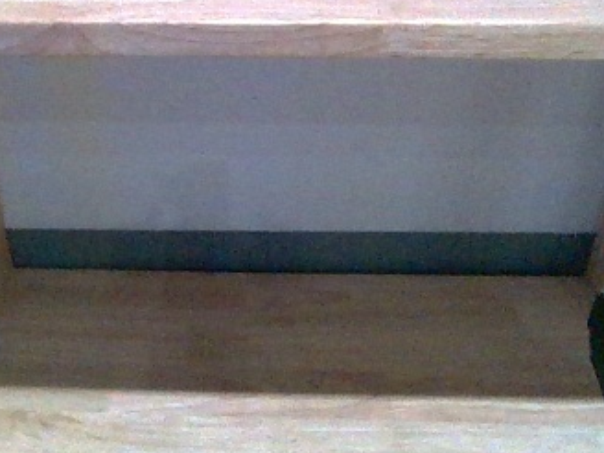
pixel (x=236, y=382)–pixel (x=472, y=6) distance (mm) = 440
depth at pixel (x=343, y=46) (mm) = 306
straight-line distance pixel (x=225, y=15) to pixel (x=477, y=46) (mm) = 107
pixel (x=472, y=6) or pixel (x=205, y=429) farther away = pixel (x=205, y=429)
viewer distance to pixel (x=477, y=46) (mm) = 312
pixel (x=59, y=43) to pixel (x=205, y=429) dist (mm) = 415
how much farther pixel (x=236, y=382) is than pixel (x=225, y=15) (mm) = 367
